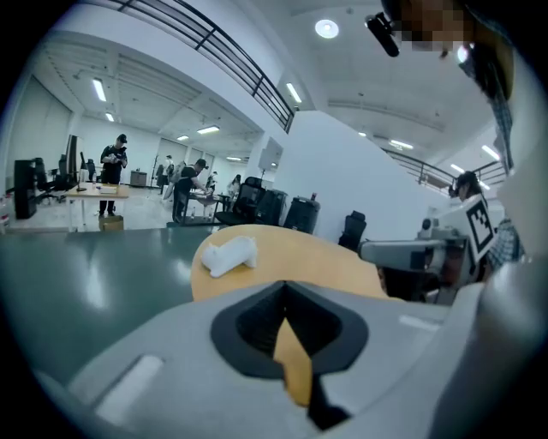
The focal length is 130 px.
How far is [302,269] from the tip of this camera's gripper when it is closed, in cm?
37.3

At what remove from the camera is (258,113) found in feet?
7.143

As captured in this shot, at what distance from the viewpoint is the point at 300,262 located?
497 mm

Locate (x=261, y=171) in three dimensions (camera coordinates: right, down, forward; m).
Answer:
(-0.317, -0.908, 2.485)

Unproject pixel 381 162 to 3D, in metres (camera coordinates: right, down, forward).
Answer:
(2.121, -1.122, 2.102)

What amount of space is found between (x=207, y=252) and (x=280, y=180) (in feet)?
9.888

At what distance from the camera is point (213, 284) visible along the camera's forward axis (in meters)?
0.261

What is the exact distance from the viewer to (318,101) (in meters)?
3.336

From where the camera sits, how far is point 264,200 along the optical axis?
2.644 meters

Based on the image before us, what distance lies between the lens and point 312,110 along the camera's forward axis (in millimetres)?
3581

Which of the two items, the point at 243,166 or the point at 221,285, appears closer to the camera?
the point at 221,285

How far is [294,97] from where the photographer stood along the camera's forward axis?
10.526 ft

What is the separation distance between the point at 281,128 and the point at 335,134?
128.9 centimetres

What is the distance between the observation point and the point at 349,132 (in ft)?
7.790

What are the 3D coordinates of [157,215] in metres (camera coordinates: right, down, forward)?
(-2.528, -0.037, 2.138)

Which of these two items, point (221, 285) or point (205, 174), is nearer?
point (221, 285)

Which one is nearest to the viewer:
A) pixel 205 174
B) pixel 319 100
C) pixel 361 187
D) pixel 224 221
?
pixel 224 221

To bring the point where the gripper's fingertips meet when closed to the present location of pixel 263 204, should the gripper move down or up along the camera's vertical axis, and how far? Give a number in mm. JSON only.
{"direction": "up", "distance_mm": 321}

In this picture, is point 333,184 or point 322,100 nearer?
point 333,184

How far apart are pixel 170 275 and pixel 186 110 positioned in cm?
344.5

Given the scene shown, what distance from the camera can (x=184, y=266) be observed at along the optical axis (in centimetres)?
120.6

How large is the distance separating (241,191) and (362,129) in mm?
5139

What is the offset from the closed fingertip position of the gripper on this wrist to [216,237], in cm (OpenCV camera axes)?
(-25.2, 2.8, 37.3)

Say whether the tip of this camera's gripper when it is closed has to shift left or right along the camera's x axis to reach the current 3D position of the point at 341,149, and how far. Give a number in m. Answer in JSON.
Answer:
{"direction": "right", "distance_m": 1.385}

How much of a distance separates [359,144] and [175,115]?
4514 mm

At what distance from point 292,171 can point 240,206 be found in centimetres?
162.9

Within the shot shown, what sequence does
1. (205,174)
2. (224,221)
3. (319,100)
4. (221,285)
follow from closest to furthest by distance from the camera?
(221,285)
(224,221)
(319,100)
(205,174)
